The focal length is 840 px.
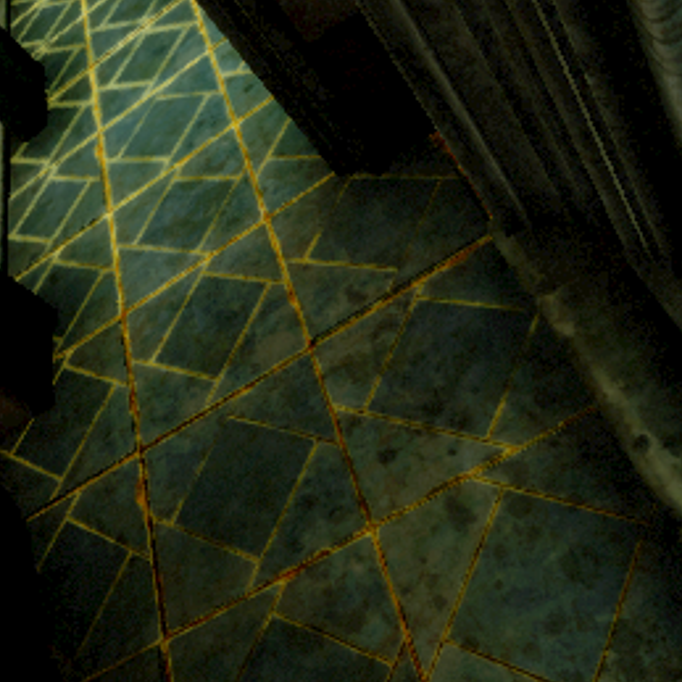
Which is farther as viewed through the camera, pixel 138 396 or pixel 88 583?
pixel 138 396

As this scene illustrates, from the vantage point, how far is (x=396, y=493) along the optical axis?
3.35m

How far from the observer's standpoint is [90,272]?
5136 millimetres

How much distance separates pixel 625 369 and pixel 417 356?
1.03 meters

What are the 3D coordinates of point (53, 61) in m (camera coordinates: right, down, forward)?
(-2.51, -2.43, 7.00)

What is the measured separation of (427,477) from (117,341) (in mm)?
2147

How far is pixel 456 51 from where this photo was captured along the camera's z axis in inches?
98.3

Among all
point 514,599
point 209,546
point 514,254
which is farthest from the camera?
point 209,546

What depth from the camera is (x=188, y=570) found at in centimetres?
367

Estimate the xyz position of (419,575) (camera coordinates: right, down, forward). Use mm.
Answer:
(272, 832, 3137)

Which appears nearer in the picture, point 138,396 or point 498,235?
point 498,235

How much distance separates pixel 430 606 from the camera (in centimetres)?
306

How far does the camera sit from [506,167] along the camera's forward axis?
115 inches

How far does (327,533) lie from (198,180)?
2.51m

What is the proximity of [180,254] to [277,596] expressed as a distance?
215 centimetres

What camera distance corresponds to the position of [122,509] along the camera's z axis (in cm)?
403

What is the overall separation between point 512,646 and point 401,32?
1.97m

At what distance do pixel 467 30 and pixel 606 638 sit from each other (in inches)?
74.4

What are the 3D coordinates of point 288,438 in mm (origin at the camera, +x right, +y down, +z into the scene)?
(-243, 420, 3748)

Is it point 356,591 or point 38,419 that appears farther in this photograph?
point 38,419

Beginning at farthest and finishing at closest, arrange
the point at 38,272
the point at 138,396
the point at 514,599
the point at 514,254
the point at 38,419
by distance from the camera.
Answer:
the point at 38,272
the point at 38,419
the point at 138,396
the point at 514,254
the point at 514,599

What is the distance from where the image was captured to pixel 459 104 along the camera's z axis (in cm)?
264

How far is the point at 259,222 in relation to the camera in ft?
15.0
